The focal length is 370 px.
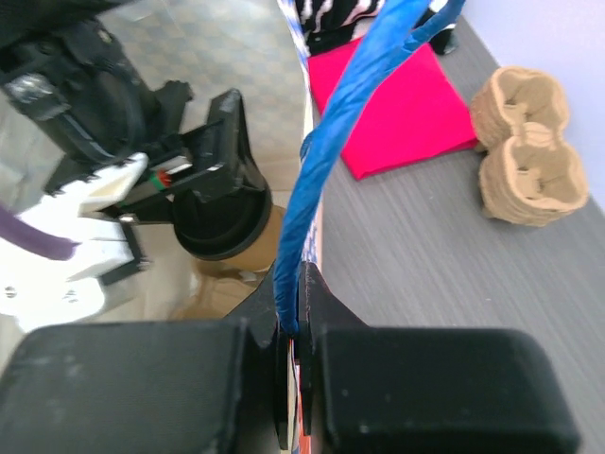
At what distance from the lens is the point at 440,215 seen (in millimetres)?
513

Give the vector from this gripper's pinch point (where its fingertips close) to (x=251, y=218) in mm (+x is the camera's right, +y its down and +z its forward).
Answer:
(-38, -25, 143)

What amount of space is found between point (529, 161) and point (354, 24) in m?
0.32

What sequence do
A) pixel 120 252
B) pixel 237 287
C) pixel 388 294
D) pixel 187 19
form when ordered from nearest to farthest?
pixel 120 252 < pixel 187 19 < pixel 237 287 < pixel 388 294

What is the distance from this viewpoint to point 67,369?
0.105 feet

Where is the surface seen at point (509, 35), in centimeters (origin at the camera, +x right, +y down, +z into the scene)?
(34.2, -31.7, 60.8)

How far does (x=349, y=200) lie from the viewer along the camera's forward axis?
496 mm

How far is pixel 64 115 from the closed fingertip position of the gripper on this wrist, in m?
0.13

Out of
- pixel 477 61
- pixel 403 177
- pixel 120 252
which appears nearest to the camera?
pixel 120 252

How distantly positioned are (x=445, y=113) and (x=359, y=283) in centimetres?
29.1

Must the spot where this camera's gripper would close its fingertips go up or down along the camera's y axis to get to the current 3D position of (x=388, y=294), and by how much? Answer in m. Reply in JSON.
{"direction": "down", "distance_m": 0.067}

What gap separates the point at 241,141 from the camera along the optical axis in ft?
0.82

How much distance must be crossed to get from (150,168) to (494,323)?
1.512 ft

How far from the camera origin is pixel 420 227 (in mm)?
501

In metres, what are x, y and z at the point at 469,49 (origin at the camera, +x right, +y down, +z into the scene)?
(0.289, -0.309, 0.640)

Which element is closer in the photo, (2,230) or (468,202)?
(2,230)

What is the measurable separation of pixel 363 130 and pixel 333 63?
11.9cm

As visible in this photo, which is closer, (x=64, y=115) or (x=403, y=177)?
(x=64, y=115)

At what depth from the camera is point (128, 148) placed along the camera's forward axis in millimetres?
179

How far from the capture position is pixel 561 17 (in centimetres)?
53.4

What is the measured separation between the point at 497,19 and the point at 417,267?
0.46 m

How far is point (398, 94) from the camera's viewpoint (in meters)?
0.55

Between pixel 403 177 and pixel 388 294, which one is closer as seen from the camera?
pixel 388 294

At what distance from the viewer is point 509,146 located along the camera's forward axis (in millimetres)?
460

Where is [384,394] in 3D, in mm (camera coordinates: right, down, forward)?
(7, 14, 31)

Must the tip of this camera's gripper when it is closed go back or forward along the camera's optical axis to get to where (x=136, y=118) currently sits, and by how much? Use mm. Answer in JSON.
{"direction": "forward", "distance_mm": 32}

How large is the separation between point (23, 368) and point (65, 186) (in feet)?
0.59
